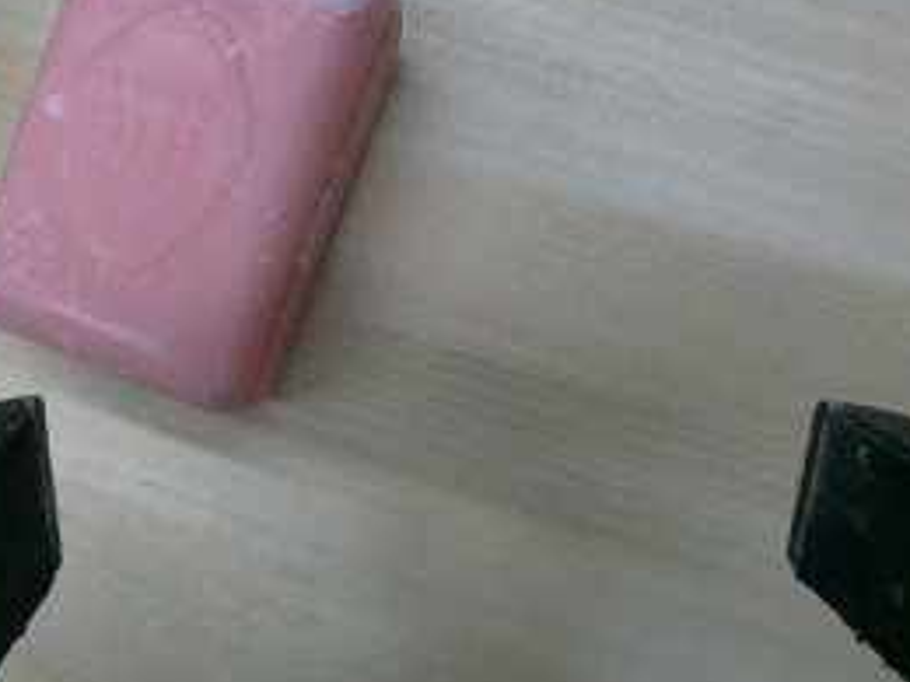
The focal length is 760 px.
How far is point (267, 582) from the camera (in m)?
0.150
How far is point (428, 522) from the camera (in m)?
0.145
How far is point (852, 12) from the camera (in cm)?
13.2
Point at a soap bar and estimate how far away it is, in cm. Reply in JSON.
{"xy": [215, 68], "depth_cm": 12.2}
